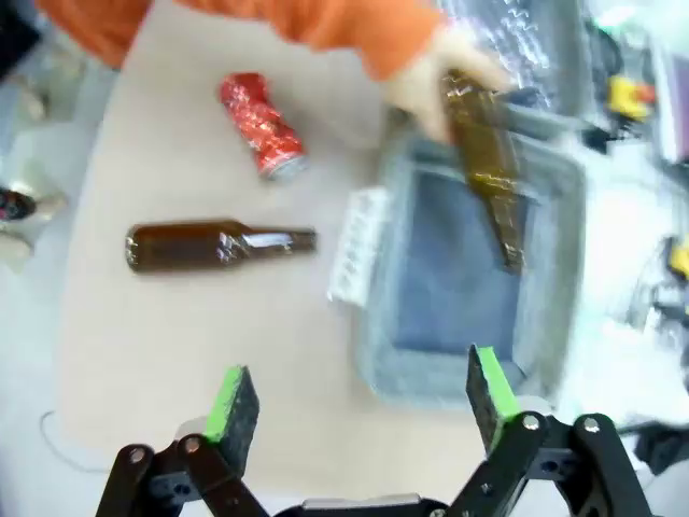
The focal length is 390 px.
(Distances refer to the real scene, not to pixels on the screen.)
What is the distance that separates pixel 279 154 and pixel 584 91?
1.157ft

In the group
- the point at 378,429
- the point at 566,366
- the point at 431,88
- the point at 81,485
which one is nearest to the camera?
the point at 431,88

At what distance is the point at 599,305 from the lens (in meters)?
0.596

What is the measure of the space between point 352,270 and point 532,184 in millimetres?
252

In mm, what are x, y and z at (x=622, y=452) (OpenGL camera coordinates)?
(72, -48, -73)

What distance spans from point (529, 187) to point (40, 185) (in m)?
1.645

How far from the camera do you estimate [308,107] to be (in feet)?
1.381

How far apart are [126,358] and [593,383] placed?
702 millimetres

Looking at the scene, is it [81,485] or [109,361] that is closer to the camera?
[109,361]

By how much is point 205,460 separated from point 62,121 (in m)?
1.713

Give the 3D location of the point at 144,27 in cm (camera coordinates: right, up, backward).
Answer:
(-26.5, 31.4, -40.2)

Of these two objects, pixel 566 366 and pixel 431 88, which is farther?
pixel 566 366

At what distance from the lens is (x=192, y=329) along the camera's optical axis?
39.6 centimetres

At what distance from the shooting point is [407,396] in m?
0.356

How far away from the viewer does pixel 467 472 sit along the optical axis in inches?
16.67

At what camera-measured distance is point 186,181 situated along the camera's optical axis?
402 mm

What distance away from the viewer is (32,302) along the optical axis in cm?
116.9

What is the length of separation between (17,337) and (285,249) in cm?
150.1

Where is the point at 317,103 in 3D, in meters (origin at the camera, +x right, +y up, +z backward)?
(-0.031, 0.184, -0.422)

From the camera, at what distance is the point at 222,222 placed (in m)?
0.367

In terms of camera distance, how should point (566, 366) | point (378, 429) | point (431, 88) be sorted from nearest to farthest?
point (431, 88) < point (566, 366) < point (378, 429)

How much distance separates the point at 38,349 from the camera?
115.9 centimetres

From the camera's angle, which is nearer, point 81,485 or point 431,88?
point 431,88
